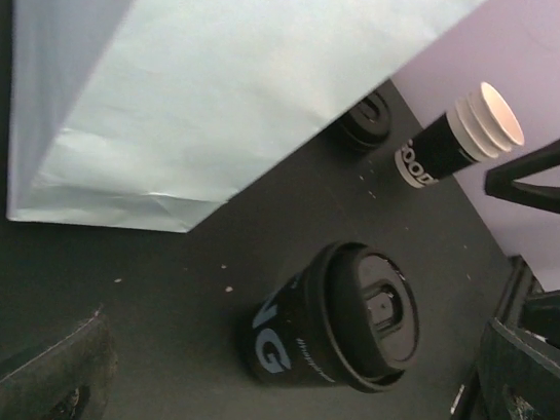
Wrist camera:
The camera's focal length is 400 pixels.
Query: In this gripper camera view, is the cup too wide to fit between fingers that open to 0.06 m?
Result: Yes.
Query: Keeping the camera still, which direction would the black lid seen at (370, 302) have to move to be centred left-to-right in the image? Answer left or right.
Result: Left.
